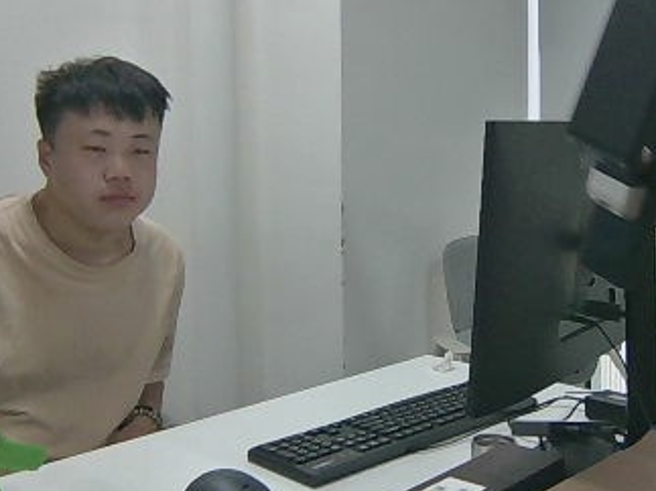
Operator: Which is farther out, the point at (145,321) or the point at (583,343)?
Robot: point at (145,321)
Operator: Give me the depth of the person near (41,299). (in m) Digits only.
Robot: 1.79
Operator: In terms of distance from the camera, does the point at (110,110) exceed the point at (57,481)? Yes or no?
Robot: Yes
